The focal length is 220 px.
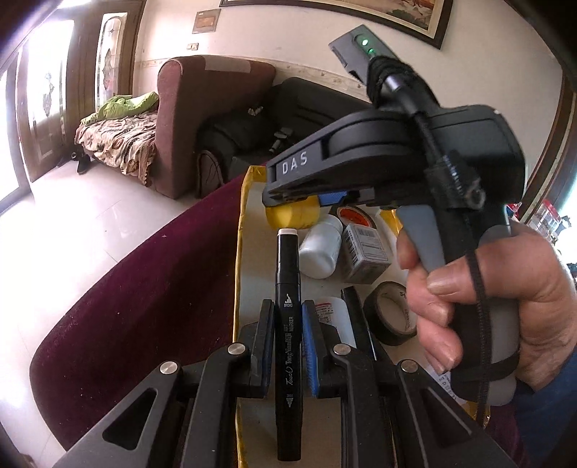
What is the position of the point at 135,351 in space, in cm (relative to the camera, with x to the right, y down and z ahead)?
(-9.5, 6.5, 10.6)

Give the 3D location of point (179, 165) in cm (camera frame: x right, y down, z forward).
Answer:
(-62.7, -49.3, 114.0)

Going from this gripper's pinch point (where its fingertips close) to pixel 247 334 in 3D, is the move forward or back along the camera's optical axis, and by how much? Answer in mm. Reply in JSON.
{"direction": "back", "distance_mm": 39}

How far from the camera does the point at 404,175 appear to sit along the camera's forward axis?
6.9cm

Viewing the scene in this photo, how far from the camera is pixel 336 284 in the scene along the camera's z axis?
189 millimetres

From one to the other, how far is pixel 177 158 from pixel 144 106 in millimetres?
1105

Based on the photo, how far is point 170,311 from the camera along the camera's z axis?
0.133 m

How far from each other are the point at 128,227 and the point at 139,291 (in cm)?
127.4

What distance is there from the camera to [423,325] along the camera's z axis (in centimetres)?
8.8

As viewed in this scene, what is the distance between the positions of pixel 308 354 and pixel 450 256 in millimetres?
73

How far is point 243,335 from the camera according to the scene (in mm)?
91

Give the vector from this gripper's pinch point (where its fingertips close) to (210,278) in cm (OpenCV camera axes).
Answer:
(-5.7, -1.2, 3.2)

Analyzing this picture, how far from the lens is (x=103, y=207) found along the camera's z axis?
1127 millimetres

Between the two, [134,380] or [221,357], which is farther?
[134,380]

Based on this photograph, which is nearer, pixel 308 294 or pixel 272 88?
pixel 308 294

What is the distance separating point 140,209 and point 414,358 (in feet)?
4.941

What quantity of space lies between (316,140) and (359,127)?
20 mm

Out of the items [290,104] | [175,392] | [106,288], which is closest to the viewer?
[175,392]

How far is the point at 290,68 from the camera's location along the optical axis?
52.59 inches

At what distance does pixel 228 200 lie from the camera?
8.95 inches

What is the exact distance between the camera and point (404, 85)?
0.200 feet

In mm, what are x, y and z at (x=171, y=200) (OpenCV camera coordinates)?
(-748, -315, 1297)

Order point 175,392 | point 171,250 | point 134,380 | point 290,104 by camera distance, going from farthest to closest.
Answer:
point 290,104
point 171,250
point 134,380
point 175,392

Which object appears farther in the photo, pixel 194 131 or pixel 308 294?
pixel 194 131

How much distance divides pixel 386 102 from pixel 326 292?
0.148 meters

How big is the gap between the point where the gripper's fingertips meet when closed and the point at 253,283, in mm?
40

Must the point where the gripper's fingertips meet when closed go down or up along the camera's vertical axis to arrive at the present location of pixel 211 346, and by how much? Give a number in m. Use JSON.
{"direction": "down", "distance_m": 0.029}
